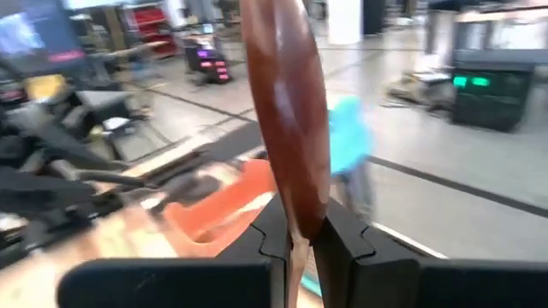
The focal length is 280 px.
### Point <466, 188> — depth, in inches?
About 68.4in

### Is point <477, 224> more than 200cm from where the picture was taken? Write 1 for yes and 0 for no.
0

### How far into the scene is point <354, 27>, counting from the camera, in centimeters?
About 557.2cm

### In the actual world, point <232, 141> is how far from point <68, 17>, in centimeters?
About 53.5cm

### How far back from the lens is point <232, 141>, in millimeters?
About 563mm

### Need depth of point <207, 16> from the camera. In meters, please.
About 4.769m

